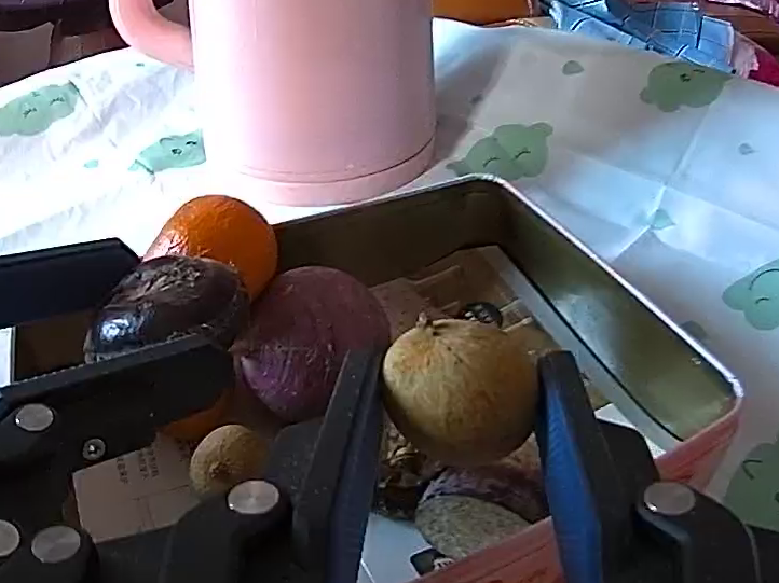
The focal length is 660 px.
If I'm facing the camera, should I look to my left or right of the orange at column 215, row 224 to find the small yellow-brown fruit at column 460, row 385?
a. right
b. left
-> b
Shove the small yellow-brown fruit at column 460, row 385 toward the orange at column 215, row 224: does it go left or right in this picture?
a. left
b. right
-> a
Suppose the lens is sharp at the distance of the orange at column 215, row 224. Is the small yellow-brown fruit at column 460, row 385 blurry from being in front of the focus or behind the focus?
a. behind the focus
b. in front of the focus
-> b
